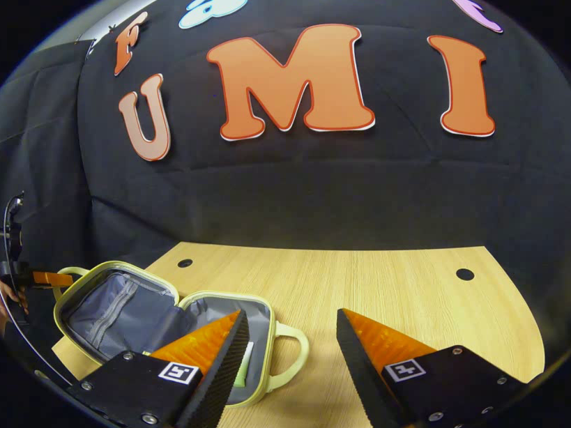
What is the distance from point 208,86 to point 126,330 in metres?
0.672

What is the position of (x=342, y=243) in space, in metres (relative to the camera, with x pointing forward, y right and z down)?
(0.604, 0.159, 0.093)

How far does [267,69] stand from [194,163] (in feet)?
1.136

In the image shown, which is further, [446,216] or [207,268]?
[207,268]

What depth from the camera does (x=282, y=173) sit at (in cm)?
53.3

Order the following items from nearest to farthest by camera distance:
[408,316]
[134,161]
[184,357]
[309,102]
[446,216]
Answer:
[184,357]
[408,316]
[309,102]
[446,216]
[134,161]

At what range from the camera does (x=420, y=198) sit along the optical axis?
0.468 metres

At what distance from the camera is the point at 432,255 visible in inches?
20.48

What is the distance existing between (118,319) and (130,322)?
0.043 m

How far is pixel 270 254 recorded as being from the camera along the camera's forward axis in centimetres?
66.0

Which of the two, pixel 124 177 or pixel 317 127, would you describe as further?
pixel 124 177

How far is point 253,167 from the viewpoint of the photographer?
1.786ft

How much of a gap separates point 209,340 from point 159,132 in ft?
2.153

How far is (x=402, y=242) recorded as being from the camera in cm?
55.2

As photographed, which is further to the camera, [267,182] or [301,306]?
[267,182]

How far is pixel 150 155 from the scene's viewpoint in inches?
23.16

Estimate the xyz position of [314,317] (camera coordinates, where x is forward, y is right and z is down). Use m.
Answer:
(0.412, 0.058, 0.241)

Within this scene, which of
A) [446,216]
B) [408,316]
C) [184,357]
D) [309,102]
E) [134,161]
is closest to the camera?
[184,357]

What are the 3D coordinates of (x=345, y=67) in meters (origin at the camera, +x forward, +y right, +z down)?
(0.354, 0.121, -0.343)

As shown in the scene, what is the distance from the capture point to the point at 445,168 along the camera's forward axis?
40.7 cm

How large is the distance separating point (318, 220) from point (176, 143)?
0.469m

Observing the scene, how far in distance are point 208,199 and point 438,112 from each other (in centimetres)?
65.4

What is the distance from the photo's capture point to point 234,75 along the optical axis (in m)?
0.419
